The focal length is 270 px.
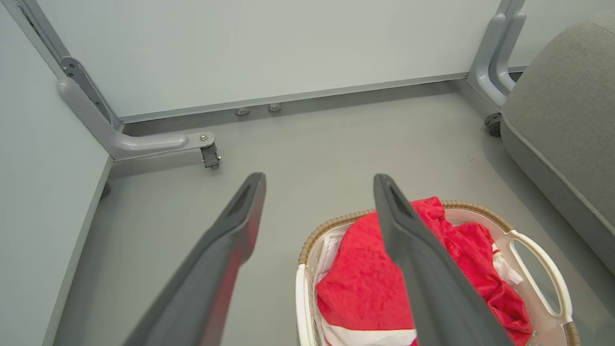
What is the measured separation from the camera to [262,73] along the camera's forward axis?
0.628 meters

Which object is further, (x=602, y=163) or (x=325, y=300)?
(x=602, y=163)

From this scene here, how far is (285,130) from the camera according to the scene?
71.7 centimetres

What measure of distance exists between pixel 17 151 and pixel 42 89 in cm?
11.6

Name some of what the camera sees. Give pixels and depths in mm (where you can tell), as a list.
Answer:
- clothing [361, 275]: 331 mm
- basket [544, 275]

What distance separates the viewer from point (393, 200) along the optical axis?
91 mm

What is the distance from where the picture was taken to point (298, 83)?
66.5cm

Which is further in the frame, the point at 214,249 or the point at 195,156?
the point at 195,156

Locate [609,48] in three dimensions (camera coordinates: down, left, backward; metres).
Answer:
(-0.184, -0.448, -0.361)

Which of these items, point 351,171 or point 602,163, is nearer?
point 602,163

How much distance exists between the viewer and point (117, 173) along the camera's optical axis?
0.642m

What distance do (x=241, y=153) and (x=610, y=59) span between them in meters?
0.691

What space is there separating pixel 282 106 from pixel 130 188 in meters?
0.434

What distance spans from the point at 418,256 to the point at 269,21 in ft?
1.926

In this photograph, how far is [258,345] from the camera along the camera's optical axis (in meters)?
0.413

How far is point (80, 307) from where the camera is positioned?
1.492ft

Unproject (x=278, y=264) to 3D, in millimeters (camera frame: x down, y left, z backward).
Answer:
(164, 50, -489)

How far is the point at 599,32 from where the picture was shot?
0.376m
